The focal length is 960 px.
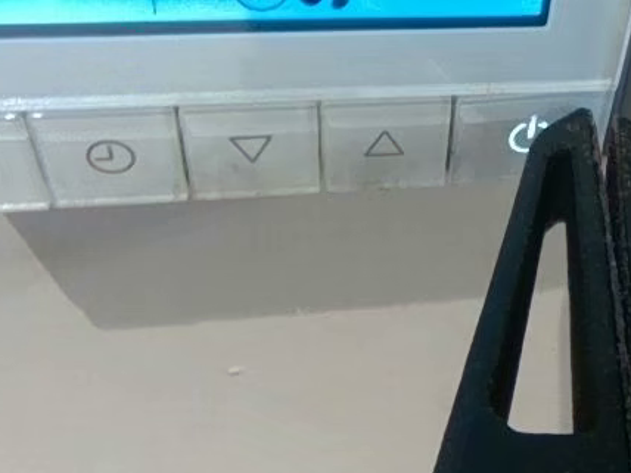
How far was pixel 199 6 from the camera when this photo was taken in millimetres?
104

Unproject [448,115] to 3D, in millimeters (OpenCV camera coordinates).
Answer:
(16, -14, 113)

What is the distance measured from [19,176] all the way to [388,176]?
0.042 m

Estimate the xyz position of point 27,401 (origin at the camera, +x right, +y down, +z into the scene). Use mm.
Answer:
(-47, 27, 177)

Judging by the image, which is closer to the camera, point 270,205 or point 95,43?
point 95,43

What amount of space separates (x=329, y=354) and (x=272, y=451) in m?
0.031

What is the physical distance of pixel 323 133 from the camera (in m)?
0.115

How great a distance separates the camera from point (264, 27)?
0.105 meters

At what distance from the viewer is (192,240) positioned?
150 millimetres

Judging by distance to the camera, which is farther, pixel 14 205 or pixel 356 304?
pixel 356 304

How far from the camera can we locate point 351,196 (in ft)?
0.476

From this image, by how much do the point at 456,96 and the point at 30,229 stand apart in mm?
68

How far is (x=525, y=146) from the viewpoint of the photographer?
117 millimetres

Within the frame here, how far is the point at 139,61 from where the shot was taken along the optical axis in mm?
108

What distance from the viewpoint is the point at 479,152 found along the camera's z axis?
0.117 metres

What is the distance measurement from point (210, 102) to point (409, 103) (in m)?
0.022

